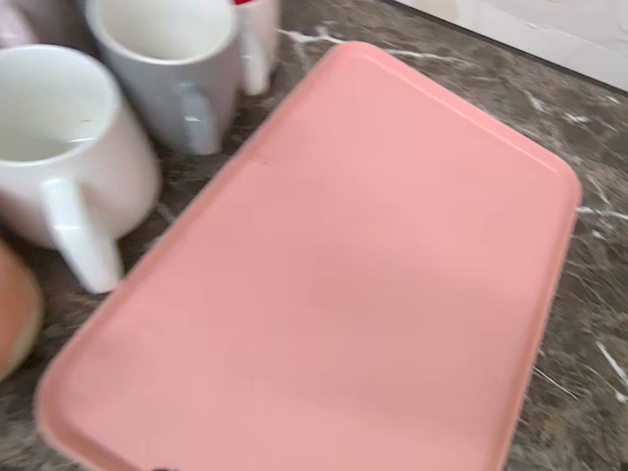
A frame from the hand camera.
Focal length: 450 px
pixel [563, 24] depth estimate (meters): 0.472
estimated depth of pixel [509, 12] (meters): 0.486
estimated 3D distance, pixel [557, 305] to pixel [471, 270] (meters): 0.079
distance camera to pixel [54, 8] (meters): 0.343
